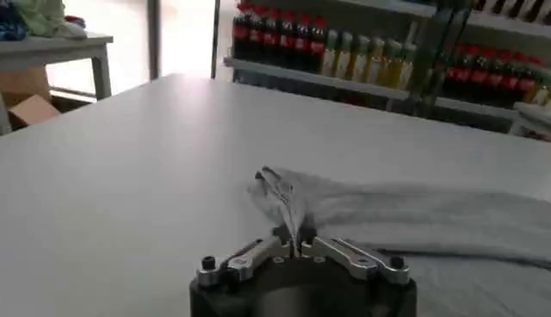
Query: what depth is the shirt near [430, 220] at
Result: Roughly 10.7 in.
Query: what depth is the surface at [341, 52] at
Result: Roughly 51.2 in.
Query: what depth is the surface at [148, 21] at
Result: Roughly 74.2 in.
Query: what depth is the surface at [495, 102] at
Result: Roughly 51.7 in.
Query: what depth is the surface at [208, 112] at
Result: Roughly 18.2 in.
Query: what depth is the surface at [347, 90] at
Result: Roughly 60.0 in.
